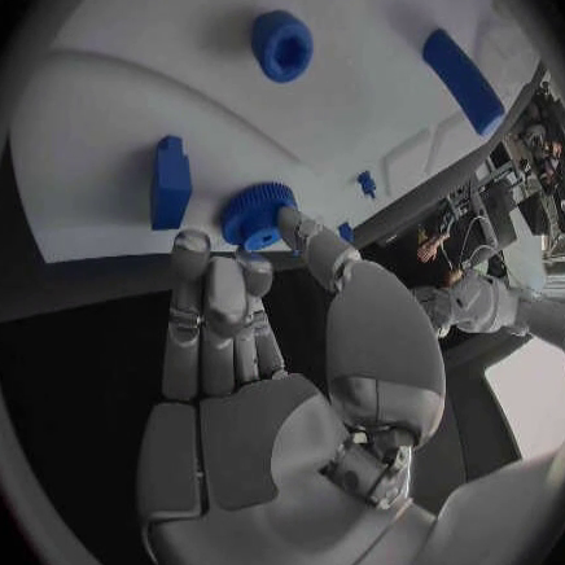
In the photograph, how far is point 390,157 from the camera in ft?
0.40

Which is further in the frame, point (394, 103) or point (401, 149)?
point (401, 149)

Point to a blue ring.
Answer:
[281,47]

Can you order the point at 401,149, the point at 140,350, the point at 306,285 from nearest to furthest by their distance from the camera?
the point at 401,149 → the point at 140,350 → the point at 306,285

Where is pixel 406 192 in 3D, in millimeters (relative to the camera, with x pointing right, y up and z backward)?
(212, 123, -239)

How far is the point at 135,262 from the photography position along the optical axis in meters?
0.12

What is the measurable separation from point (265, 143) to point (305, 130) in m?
0.02

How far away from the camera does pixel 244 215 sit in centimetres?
11.5

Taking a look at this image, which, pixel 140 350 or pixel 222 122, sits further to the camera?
pixel 140 350

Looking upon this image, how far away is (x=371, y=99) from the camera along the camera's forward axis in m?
0.06

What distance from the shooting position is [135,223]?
8.4 cm

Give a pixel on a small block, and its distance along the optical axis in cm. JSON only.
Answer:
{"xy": [171, 182], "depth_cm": 4.9}

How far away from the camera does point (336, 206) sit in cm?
18.9

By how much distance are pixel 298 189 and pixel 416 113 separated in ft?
0.35

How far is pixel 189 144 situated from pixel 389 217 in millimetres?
440

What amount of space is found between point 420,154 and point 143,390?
0.59 m

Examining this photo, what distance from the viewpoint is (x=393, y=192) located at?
19.1cm

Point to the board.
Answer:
[99, 109]

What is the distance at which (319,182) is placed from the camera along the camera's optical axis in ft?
0.44

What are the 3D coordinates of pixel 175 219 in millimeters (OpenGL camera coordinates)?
(-44, 20, -62)
